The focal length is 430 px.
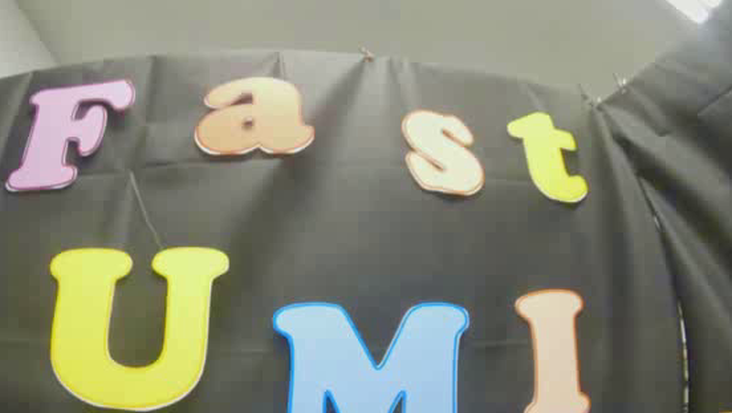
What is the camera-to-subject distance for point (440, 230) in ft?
2.745

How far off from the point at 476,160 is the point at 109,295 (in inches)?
32.46

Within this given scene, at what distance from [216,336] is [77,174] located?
0.521 m

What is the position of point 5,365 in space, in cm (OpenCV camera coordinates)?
(-64.2, 30.6, 50.8)

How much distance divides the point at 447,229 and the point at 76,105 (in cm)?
92.0

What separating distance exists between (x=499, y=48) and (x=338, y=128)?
1.899 metres

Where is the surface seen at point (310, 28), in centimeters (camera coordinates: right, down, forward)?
(-22.3, -116.3, 223.9)

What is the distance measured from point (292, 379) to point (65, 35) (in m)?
2.575

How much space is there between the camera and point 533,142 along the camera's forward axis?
3.303ft

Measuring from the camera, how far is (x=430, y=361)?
0.707m

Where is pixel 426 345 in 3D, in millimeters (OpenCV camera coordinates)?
(118, 271, 719)

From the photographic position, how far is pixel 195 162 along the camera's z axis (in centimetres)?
82.8

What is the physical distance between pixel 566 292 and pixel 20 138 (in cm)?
132.2

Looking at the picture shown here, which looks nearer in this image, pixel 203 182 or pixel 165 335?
pixel 165 335

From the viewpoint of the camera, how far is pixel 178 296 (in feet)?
2.185

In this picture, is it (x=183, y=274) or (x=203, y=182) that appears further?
(x=203, y=182)

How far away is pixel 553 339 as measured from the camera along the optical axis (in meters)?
0.781

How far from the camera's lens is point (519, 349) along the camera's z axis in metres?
0.755

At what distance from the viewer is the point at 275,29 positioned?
7.313ft

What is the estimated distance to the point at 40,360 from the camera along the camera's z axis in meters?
0.538

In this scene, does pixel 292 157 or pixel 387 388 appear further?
pixel 292 157
